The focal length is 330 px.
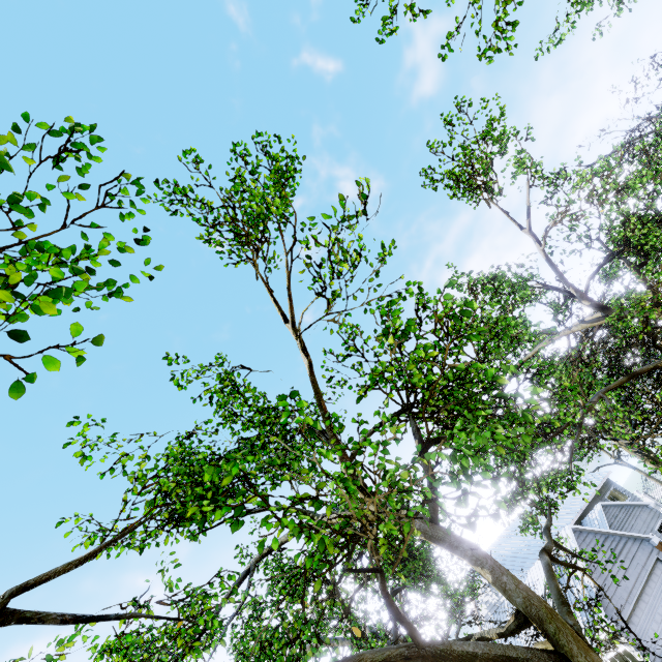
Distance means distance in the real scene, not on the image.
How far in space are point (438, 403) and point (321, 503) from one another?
487cm

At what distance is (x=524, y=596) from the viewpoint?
206 inches

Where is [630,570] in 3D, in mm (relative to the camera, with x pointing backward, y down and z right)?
(-17734, 12830, 16044)

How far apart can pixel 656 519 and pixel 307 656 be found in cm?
3213

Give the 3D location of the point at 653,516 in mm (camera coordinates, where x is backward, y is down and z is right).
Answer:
(-25172, 14120, 24503)

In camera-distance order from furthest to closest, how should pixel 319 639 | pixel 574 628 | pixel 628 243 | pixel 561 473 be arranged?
pixel 628 243
pixel 561 473
pixel 319 639
pixel 574 628

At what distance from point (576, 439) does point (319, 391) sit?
8266 mm

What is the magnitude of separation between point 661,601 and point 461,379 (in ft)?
68.1

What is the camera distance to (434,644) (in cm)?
506

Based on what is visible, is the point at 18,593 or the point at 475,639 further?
the point at 475,639

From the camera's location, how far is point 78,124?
12.5 feet

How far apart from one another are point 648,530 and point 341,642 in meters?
25.6

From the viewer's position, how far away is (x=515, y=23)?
30.3 feet

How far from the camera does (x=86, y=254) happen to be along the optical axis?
3.62 m

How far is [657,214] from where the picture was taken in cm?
1167

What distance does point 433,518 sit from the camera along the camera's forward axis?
651cm

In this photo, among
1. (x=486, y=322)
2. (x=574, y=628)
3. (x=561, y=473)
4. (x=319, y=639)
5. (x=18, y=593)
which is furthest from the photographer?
(x=561, y=473)

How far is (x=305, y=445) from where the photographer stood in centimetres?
739

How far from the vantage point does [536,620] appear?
16.5 ft

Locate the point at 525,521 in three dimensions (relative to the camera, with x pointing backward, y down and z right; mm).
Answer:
(-11281, 6504, 6645)

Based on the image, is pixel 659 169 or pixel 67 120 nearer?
pixel 67 120

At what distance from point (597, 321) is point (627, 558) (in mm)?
15106

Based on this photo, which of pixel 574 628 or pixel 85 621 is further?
pixel 574 628
